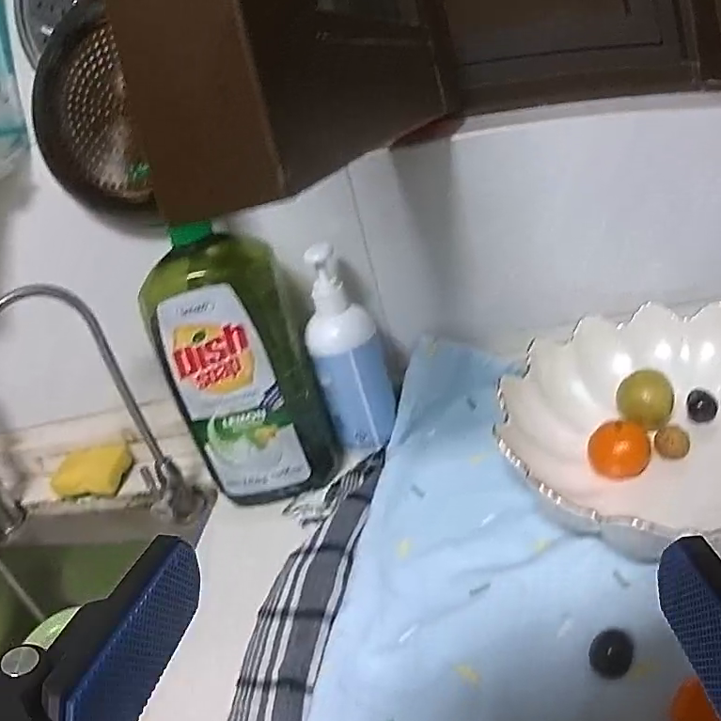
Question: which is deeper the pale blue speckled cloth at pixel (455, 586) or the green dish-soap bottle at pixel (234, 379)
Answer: The green dish-soap bottle.

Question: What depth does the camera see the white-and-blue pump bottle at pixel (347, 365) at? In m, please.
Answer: 0.456m.

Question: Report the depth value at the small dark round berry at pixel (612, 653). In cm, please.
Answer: 27.1cm.

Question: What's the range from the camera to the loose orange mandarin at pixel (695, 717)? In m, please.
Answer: 0.214m.

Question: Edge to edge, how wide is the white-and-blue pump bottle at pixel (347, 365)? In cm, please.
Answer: 5.8cm.

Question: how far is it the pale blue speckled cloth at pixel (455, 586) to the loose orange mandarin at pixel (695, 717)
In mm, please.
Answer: 178mm.

